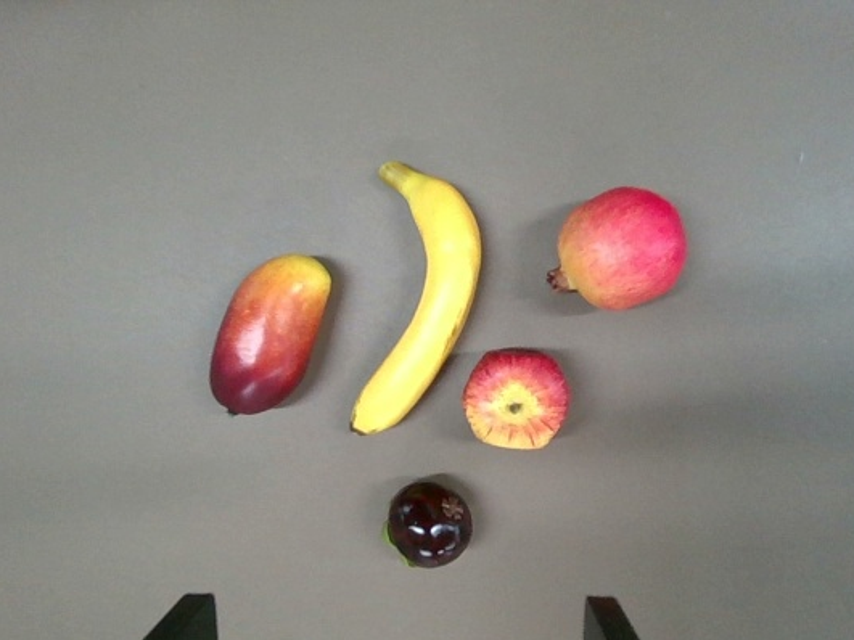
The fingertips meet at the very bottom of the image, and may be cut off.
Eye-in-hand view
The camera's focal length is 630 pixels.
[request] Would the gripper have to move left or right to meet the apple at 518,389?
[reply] right
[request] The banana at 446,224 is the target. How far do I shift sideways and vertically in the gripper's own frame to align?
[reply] right 14mm, up 151mm
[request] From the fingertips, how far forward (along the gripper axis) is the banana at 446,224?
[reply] 259mm
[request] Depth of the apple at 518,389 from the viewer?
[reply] 391mm
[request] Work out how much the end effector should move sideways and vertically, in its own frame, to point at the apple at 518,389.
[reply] right 59mm, up 44mm
